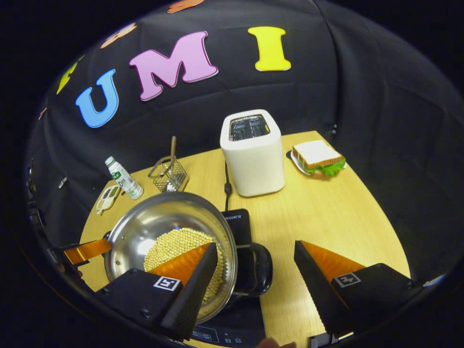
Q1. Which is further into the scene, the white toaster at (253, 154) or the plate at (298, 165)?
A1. The plate is further.

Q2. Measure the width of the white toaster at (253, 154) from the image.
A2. About 11.7 centimeters.

